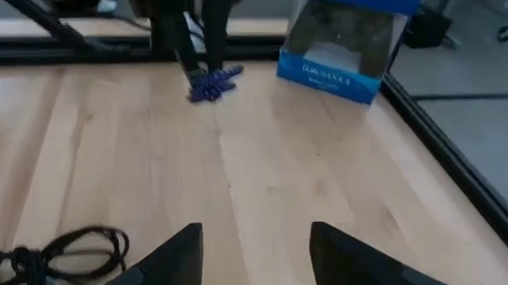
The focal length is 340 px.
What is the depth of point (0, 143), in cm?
42.7
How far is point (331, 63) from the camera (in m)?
0.523
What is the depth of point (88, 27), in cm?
62.6
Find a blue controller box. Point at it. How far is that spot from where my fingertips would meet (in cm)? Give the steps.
Where the fingertips would meet: at (255, 234), depth ≈ 10.9 cm
Blue controller box: at (347, 27), depth ≈ 48.1 cm
Forward = object depth - fingertip depth = 48.1 - 10.9 = 37.2 cm
Right of the fingertips ≈ 16.9 cm
Down from the fingertips ≈ -23.6 cm
Straight-line distance = sqrt(forward^2 + right^2 + down^2) = sqrt(37.2^2 + 16.9^2 + (-23.6)^2) = 47.2 cm
